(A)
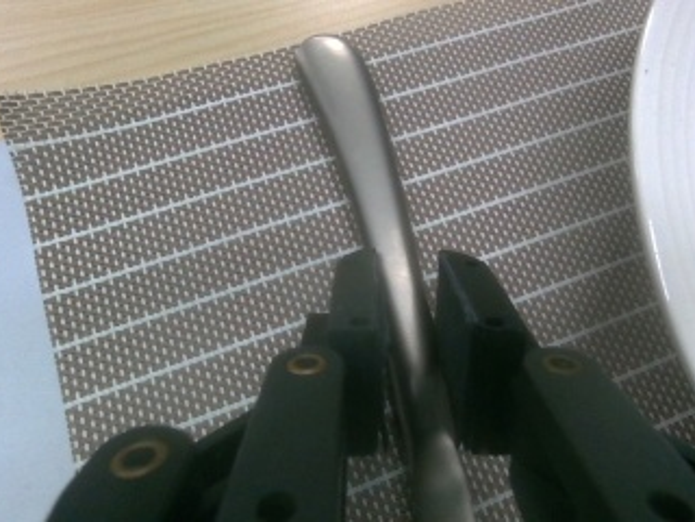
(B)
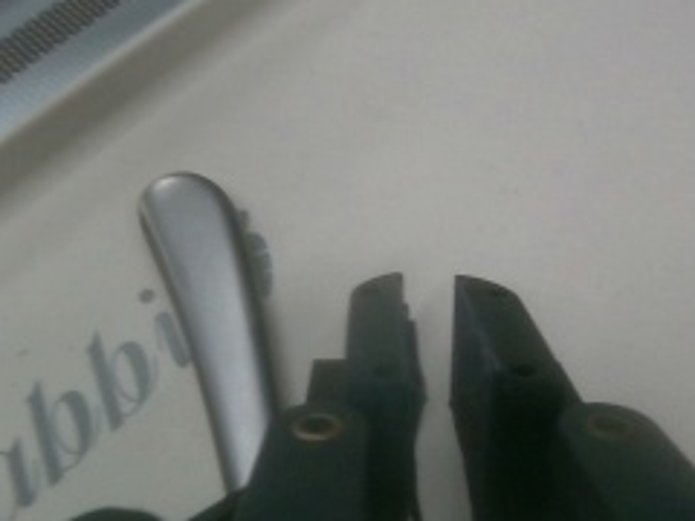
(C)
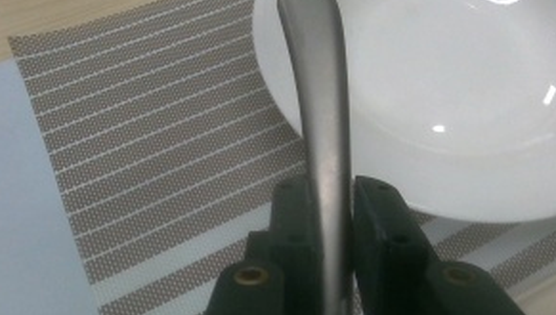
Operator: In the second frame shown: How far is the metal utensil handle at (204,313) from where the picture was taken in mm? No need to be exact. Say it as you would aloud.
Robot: One hundred twenty-three millimetres.
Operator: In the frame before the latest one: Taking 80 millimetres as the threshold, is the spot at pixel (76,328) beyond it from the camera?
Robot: Yes.
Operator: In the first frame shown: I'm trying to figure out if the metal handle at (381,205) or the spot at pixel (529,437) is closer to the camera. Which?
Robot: The spot at pixel (529,437).
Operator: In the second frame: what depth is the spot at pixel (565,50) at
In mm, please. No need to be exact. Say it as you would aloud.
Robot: One hundred fifty-four millimetres.
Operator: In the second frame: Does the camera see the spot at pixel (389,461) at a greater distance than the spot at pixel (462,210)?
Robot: No.
